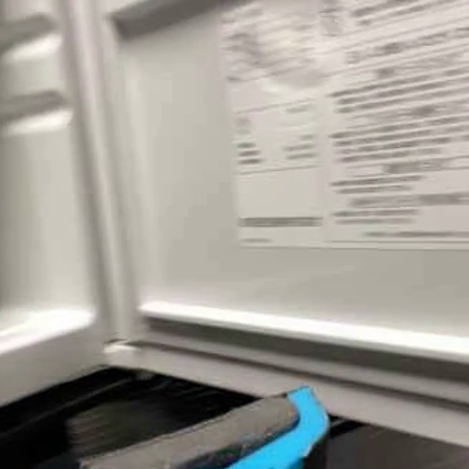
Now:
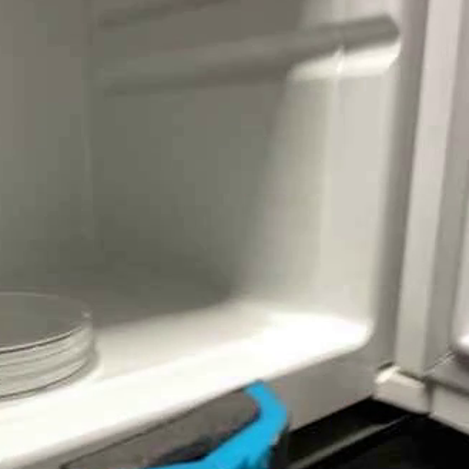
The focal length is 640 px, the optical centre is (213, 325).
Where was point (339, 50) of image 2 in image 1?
[30, 114]
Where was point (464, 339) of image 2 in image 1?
[143, 307]
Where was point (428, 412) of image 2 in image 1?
[143, 367]
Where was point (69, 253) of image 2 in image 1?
out of view
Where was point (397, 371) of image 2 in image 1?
[120, 343]
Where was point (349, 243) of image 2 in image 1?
[65, 252]
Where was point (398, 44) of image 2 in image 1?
[70, 110]
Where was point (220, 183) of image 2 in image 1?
out of view
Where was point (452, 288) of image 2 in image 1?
[133, 275]
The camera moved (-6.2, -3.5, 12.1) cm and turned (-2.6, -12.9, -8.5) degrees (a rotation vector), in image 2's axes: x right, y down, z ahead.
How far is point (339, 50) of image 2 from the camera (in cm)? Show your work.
Same point in image 1: (30, 114)
Lens distortion: small
With the camera's turn undone = (30, 114) rotated by (2.6, 12.9, 8.5) degrees = (211, 75)
Shift in x = 211 - 339 = -128 px
Pixels from centre = 211 - 213 = -2 px
Depth = (focal length × move right - pixels from centre × move ahead) / shift = (640 × (-6.2) - (-2) × 12.1) / (-128) = (-3968 - (-24.2)) / (-128) = -3943.8 / (-128) = 30.8 cm
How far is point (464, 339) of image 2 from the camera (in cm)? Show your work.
Same point in image 1: (143, 307)
Lens distortion: small
With the camera's turn undone = (143, 307) rotated by (2.6, 12.9, 8.5) degrees = (293, 278)
Shift in x = 293 - 464 = -171 px
Pixels from centre = 293 - 213 = 80 px
Depth = (focal length × move right - pixels from centre × move ahead) / shift = (640 × (-6.2) - 80 × 12.1) / (-171) = (-3968 - 968) / (-171) = -4936 / (-171) = 28.9 cm
